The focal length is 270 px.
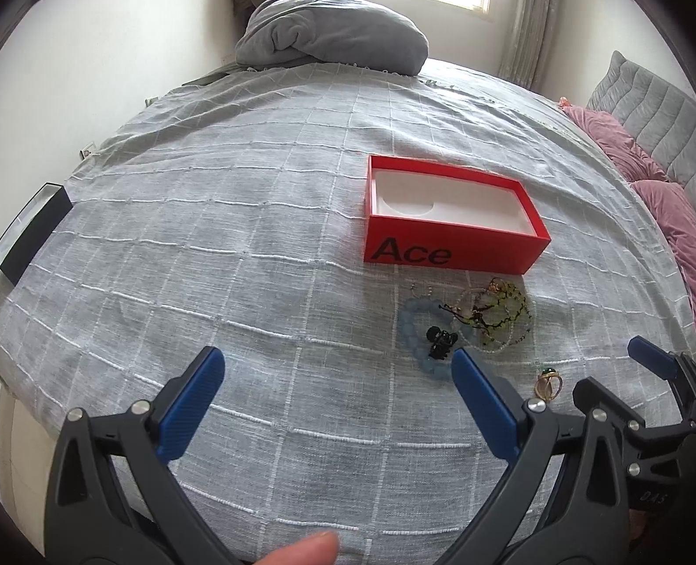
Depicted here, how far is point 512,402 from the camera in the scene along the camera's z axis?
69mm

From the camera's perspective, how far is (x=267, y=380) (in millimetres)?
183

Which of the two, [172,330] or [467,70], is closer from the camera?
[172,330]

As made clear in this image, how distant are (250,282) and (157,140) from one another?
1.299 ft

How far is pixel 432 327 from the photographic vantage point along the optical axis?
0.207 metres

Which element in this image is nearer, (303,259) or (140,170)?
(303,259)

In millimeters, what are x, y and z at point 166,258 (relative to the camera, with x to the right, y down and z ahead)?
(-185, -23, 232)

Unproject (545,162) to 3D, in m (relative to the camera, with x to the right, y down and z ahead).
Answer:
(0.409, -0.240, 0.404)

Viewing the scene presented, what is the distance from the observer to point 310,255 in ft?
0.797

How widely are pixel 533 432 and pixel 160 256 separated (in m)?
0.313

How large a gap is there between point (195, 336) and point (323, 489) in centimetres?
15.3

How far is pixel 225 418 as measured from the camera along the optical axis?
16.2 cm

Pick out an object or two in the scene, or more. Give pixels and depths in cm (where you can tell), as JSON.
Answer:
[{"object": "open box", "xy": [453, 224], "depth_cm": 19.8}, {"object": "black case", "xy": [31, 234]}, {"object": "gold ring", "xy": [549, 384]}, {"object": "pale blue bead bracelet", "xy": [414, 339]}, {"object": "grey checked bedspread", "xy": [216, 268], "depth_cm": 23.0}]

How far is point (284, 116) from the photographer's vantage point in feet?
1.322

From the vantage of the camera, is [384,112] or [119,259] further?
[384,112]

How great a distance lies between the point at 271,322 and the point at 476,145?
0.444 metres

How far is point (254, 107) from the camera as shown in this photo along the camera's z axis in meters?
0.425

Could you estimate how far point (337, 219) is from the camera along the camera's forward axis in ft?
0.881
